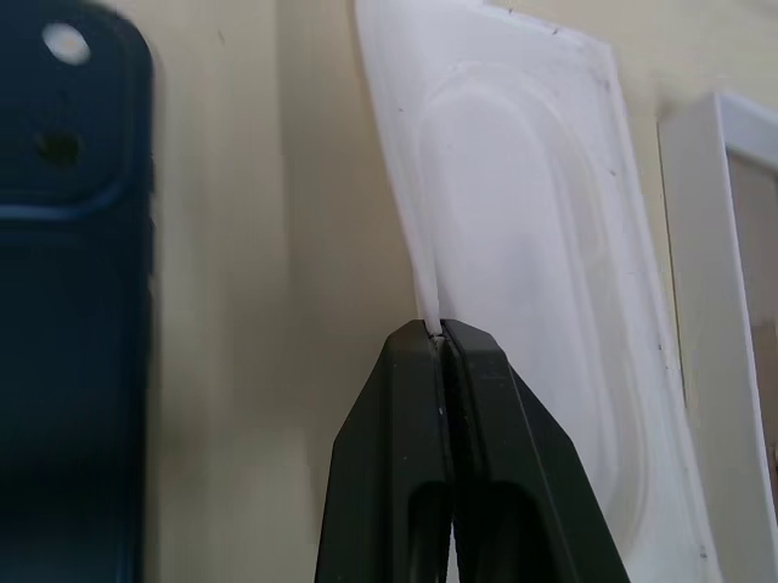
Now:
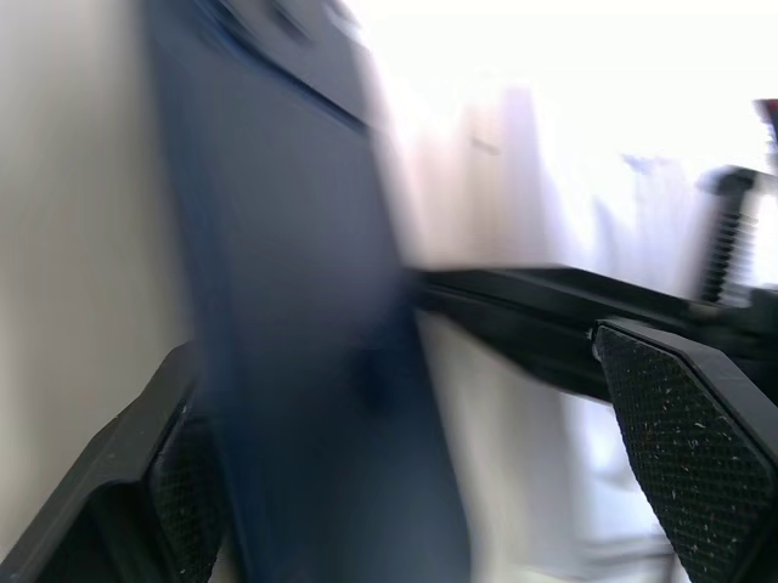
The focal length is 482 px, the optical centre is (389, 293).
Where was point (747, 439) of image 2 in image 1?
on the gripper
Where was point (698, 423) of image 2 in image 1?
on the gripper
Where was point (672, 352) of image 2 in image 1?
on the gripper
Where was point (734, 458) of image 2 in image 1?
on the gripper
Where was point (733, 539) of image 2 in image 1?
on the gripper
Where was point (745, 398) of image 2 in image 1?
on the gripper
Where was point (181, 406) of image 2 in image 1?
on the gripper
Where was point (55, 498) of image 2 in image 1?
on the gripper
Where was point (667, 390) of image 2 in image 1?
on the gripper
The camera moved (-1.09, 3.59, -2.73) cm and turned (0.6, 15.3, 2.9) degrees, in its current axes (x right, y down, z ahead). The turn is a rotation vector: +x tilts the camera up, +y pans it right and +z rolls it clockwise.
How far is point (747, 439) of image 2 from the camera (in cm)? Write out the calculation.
In image 1: it moves with the camera, so can't triangulate
Depth by eye: about 6.0 cm
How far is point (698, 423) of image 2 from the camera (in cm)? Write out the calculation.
In image 1: it moves with the camera, so can't triangulate
Depth by eye: about 6.8 cm
